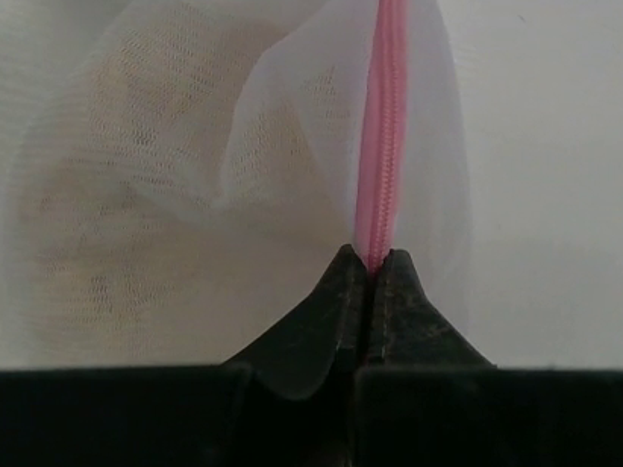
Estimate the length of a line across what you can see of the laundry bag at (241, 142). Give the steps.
Physical span ≈ 18.2 cm
Edge pixels: (10, 171), (460, 115)
Span in pixels = √((460 - 10)² + (171 - 115)²) = 453 px
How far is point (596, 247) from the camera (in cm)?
34.9
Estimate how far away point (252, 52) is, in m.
0.21
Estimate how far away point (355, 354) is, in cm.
8.3
